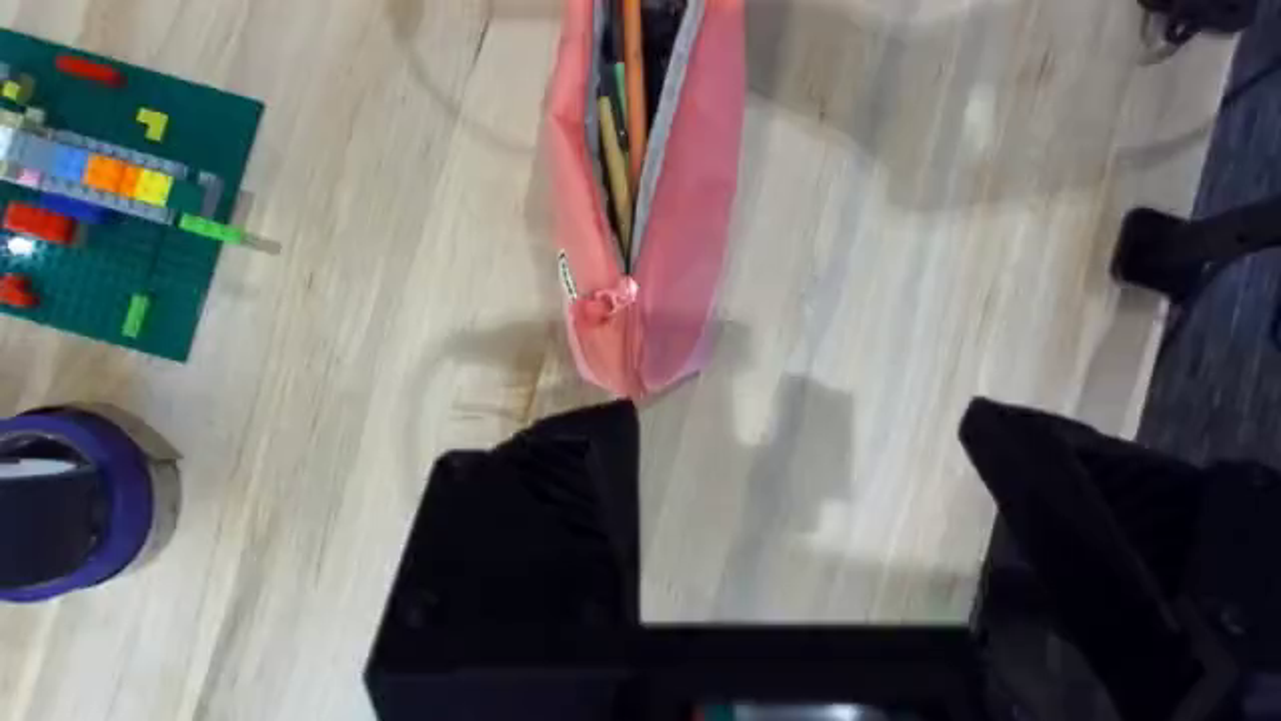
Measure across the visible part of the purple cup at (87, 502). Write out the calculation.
Physical size ≈ 9.2 cm
Endpoints: (87, 411), (87, 587)
Size in the image = 587 - 411 = 176 px
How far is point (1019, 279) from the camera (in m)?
0.446
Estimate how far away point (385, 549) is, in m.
0.429
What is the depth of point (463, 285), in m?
0.434
